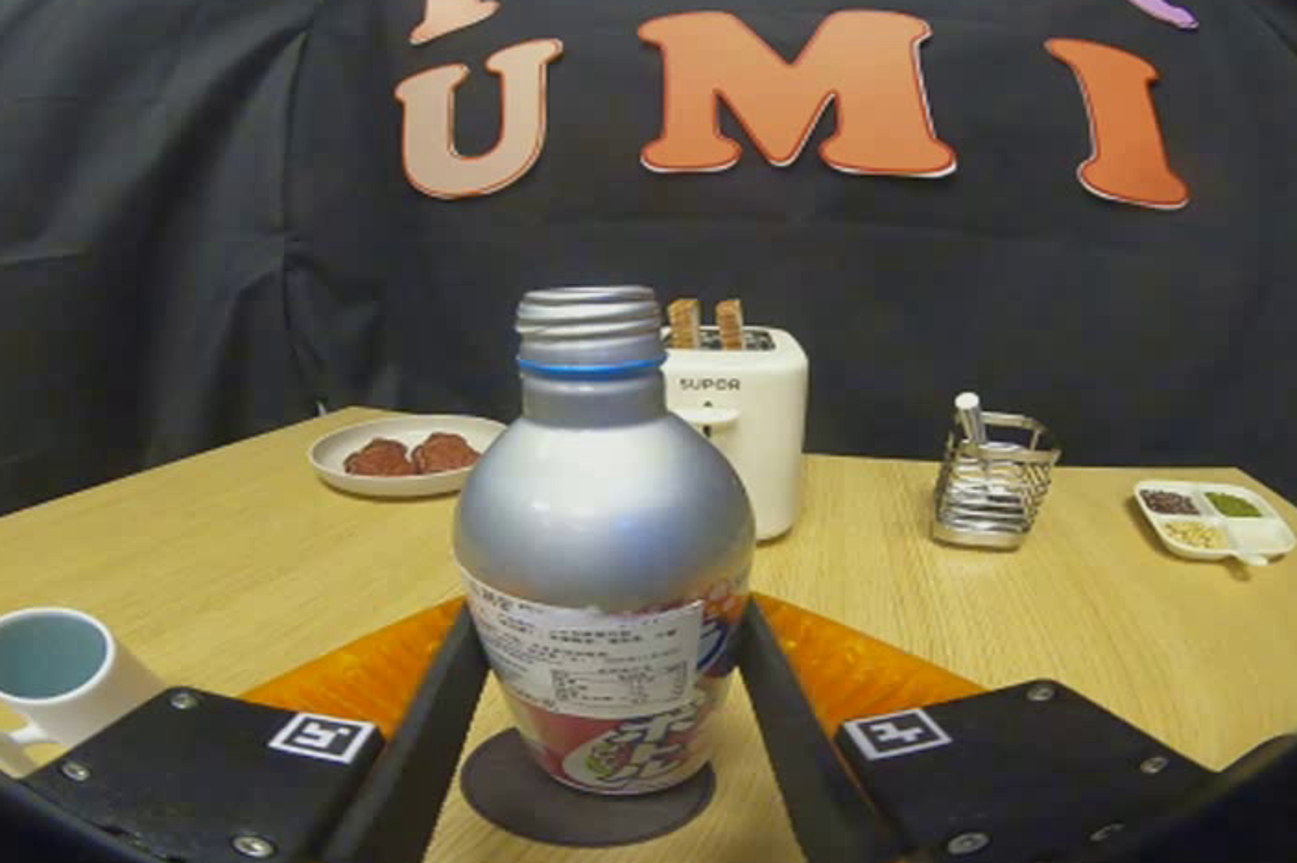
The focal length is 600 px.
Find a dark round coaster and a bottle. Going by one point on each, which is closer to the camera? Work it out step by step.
Dark round coaster: at (591, 828), depth ≈ 14.9 cm
Bottle: at (607, 533), depth ≈ 10.4 cm
Depths: 10.4 < 14.9
Closer: bottle
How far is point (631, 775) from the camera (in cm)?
13.4
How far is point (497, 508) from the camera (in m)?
0.112
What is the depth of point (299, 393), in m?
0.921
